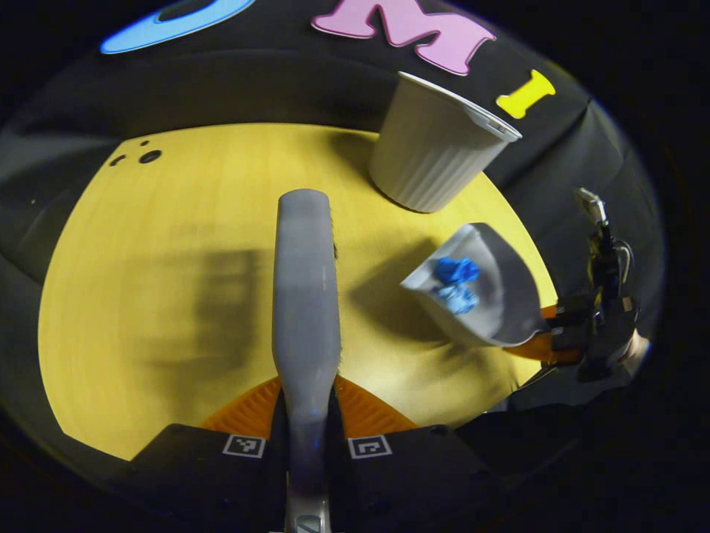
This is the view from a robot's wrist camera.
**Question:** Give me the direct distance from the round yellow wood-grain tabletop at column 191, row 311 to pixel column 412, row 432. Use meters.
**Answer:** approx. 0.187m

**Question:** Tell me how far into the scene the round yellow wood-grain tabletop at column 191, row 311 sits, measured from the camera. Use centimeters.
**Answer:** approx. 16.0cm

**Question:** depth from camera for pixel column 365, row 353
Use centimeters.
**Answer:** approx. 19.7cm

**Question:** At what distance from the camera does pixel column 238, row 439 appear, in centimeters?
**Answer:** approx. 5.6cm

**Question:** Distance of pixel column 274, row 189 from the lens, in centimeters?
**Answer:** approx. 25.4cm

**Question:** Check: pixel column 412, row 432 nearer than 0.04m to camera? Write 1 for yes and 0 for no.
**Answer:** 0

